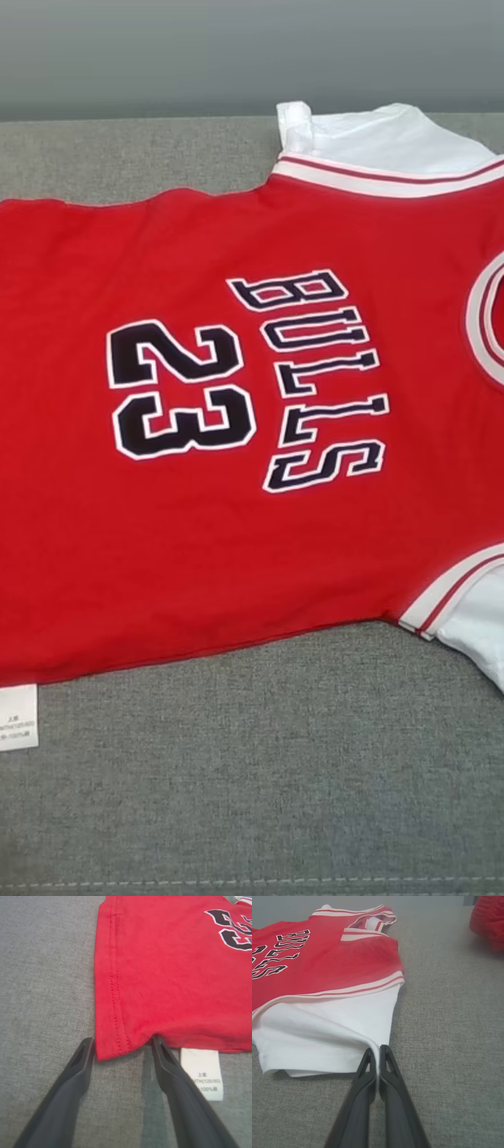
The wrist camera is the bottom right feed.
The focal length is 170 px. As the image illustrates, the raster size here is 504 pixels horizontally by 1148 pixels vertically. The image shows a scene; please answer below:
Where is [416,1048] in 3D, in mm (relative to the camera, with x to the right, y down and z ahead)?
(29, 20, 128)

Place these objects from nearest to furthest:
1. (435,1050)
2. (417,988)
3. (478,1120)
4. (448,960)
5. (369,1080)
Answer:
(369,1080)
(478,1120)
(435,1050)
(417,988)
(448,960)

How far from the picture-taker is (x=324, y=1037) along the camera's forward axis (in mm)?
128

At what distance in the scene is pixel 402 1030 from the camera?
139mm

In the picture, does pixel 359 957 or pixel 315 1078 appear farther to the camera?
pixel 359 957

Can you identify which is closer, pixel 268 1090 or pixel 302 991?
pixel 268 1090

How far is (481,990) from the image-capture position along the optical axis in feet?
0.508

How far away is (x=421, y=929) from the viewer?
0.838 ft

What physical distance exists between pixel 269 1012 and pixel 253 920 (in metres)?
0.820

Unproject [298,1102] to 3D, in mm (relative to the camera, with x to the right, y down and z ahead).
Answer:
(-56, 58, 117)

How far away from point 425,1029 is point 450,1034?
0.062ft

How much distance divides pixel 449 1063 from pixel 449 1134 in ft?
0.145

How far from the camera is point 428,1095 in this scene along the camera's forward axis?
10.8cm

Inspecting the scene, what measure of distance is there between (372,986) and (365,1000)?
0.017m

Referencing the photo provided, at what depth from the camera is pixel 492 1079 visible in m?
0.108

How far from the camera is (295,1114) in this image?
113mm

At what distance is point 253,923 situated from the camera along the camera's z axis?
2.386ft

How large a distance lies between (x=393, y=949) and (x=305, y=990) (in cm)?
9.8

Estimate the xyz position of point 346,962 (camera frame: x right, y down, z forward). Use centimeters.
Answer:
(-3.4, -6.5, 19.6)

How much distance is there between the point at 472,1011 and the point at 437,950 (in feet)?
0.322

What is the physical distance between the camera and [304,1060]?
0.412 feet

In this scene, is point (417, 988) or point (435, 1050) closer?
point (435, 1050)

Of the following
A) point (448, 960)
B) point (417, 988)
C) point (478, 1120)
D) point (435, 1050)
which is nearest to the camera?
point (478, 1120)
